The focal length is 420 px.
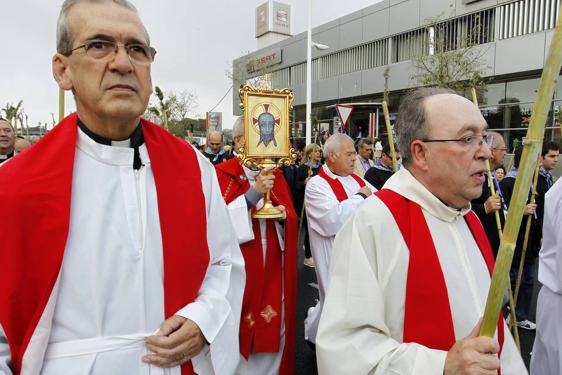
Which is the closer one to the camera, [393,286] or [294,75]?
[393,286]

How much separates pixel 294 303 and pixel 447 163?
7.16ft

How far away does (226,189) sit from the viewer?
3437 millimetres

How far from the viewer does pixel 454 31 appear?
60.6ft

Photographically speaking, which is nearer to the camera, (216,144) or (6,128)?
(6,128)

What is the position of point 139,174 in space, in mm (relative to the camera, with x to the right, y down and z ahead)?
(-538, -48, 1618)

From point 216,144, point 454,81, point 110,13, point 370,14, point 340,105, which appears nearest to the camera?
point 110,13

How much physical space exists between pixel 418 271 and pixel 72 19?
1497 mm

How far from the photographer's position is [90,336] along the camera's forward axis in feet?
4.59

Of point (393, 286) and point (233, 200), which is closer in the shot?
point (393, 286)

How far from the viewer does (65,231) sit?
1370 mm

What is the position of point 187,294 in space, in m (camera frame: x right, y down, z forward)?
(-0.35, 0.40, 1.57)

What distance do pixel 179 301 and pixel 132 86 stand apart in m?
0.78

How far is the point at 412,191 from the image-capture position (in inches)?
67.2

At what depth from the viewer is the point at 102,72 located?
4.77ft

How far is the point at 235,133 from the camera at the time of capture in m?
3.97

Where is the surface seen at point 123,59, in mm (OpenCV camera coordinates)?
(-536, -437, 1458)

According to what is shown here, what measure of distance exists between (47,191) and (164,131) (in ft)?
1.94

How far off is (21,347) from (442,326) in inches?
53.9

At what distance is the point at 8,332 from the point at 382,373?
1.19 meters

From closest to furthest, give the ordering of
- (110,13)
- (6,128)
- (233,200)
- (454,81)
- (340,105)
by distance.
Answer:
(110,13), (233,200), (6,128), (340,105), (454,81)

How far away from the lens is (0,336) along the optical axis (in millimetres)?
1312

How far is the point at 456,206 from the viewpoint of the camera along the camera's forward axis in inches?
68.8
